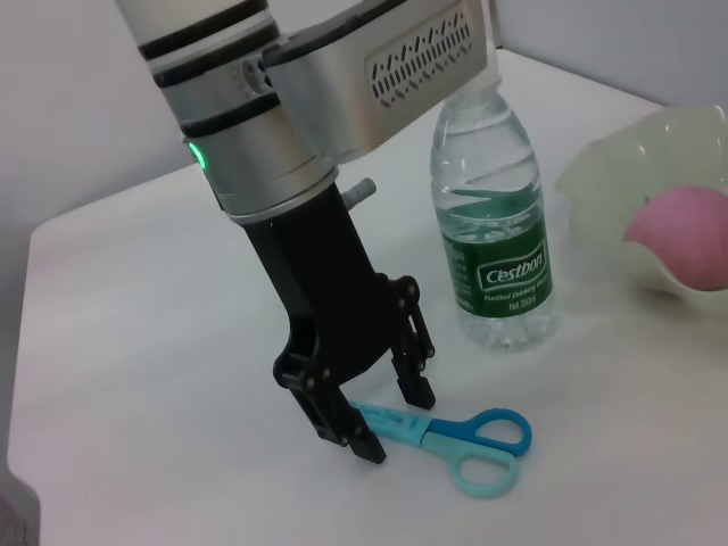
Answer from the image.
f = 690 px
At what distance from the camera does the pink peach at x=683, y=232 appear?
approximately 38.7 centimetres

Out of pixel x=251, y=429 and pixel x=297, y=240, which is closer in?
pixel x=297, y=240

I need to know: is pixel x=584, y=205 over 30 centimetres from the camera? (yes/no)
yes

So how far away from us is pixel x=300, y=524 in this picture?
approximately 35.2 centimetres

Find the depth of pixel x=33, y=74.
approximately 70.9 centimetres

